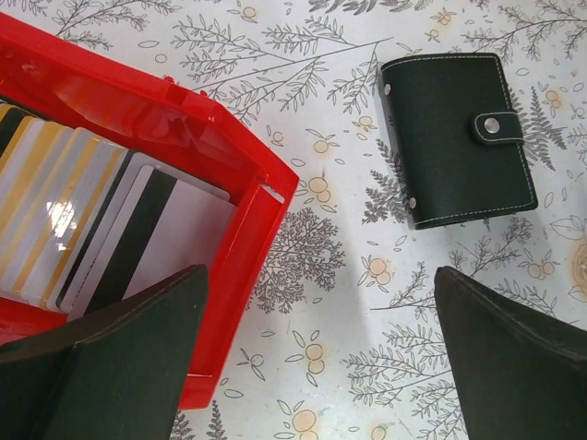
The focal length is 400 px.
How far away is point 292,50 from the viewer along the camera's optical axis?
24.9 cm

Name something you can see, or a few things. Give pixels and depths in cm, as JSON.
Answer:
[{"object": "credit cards", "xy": [54, 220], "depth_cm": 20.1}, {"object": "red bin", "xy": [244, 178], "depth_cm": 20.3}]

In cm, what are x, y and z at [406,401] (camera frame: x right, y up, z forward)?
(6.5, -10.4, 22.0)

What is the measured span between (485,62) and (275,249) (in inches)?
6.90

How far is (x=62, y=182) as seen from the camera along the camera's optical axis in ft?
0.67

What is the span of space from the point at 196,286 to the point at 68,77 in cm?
10.5

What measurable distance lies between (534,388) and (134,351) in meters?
0.09

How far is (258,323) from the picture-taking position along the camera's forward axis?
8.67 inches

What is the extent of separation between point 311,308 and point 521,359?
5.93 inches

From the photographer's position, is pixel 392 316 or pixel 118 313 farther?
pixel 392 316

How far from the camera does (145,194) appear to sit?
0.21 metres

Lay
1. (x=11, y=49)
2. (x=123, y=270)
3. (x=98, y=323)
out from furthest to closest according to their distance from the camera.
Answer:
(x=123, y=270) > (x=11, y=49) > (x=98, y=323)

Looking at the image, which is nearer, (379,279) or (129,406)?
(129,406)

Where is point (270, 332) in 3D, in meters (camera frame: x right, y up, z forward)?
(-0.012, -0.062, 0.220)

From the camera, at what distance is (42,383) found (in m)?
0.07

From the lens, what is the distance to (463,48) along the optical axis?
262 millimetres

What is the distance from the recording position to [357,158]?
0.793 feet

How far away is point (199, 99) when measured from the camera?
0.16 metres
